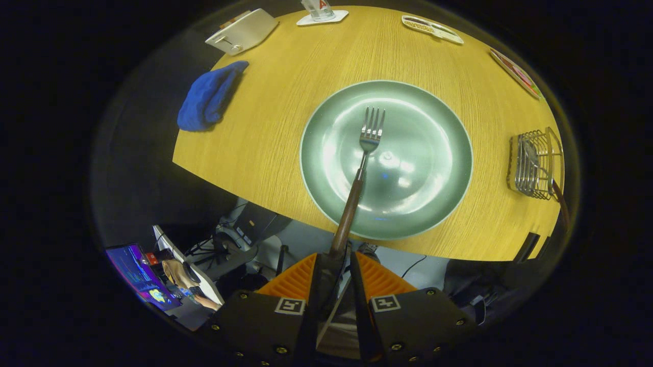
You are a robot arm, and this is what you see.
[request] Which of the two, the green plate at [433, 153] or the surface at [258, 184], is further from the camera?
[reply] The surface at [258, 184].
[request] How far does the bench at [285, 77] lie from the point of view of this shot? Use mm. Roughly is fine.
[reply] About 233 mm.
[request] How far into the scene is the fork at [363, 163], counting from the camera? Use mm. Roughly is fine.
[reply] About 201 mm.
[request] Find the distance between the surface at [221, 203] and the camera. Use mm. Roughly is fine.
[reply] About 1098 mm.
